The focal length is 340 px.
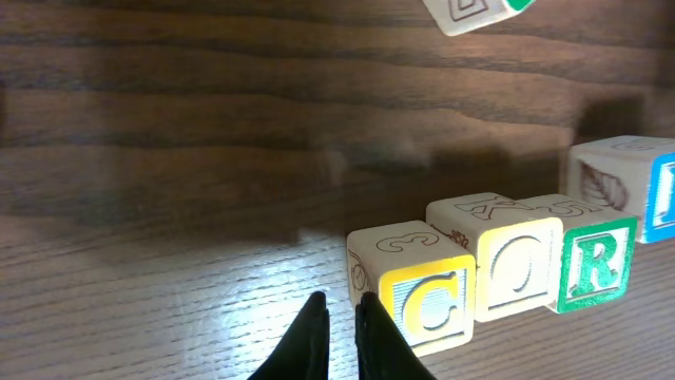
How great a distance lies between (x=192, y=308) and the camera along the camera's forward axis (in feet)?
0.357

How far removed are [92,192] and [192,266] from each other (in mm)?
34

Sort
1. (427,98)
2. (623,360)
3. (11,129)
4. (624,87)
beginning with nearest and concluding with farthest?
(11,129), (427,98), (624,87), (623,360)

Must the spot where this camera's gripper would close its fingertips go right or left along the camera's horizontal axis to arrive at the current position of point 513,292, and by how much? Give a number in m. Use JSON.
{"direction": "right", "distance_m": 0.053}

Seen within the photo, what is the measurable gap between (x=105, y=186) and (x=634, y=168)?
0.161 meters

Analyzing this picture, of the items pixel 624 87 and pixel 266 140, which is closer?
pixel 266 140

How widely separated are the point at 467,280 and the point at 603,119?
9.5 centimetres

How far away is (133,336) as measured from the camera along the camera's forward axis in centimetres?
10.6

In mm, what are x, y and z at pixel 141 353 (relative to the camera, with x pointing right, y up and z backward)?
(-63, -52, -108)

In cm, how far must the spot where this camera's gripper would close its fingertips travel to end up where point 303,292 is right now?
2.5

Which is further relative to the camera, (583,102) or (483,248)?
(583,102)

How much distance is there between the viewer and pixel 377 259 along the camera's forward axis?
0.096 metres

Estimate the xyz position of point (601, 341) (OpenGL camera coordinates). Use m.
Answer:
(0.129, -0.074, -0.167)

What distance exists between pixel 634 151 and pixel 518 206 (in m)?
0.046

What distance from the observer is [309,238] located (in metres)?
0.114

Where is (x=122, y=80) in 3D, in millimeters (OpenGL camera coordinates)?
(-57, 29, -90)

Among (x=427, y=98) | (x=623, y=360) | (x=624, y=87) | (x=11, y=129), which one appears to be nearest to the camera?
(x=11, y=129)

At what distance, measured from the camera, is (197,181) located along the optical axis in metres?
0.100

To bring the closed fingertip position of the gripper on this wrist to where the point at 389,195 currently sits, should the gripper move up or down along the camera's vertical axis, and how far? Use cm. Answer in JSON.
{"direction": "up", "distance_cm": 3.2}

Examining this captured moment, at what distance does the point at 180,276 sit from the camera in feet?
0.346

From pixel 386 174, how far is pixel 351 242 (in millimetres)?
25

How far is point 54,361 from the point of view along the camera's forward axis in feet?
0.333

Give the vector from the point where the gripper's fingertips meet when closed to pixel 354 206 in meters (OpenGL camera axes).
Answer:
(0.006, 0.028, -0.020)

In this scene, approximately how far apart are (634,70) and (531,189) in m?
0.062

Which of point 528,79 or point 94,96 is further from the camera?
point 528,79

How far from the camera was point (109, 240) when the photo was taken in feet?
0.321

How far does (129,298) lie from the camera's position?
10.3 cm
